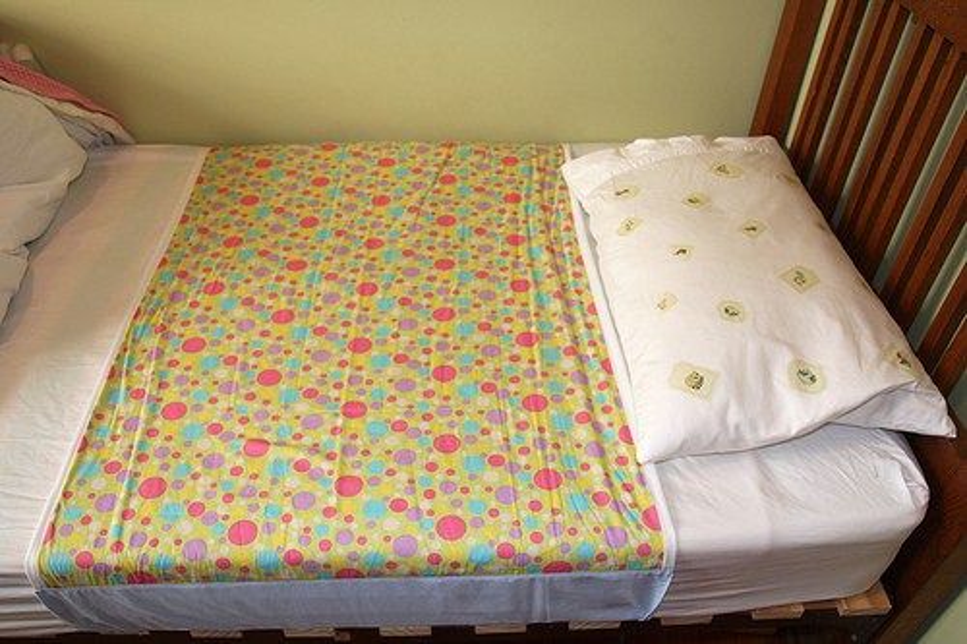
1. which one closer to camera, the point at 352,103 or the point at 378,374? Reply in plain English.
Closer: the point at 378,374
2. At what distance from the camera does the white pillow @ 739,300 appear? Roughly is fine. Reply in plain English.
The depth is 1.8 m.
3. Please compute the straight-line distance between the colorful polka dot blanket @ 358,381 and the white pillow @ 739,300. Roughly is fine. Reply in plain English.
~0.7 m
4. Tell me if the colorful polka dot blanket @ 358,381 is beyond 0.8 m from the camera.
yes
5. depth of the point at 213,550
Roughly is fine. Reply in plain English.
Roughly 1.7 m from the viewpoint.
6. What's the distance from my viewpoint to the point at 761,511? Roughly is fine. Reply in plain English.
That's 1.7 m.
